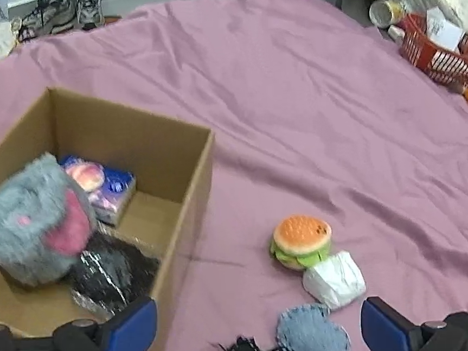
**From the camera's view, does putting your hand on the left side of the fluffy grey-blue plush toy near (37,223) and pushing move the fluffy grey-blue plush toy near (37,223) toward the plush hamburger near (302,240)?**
Yes.

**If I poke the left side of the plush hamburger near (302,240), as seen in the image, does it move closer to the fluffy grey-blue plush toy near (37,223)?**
No.

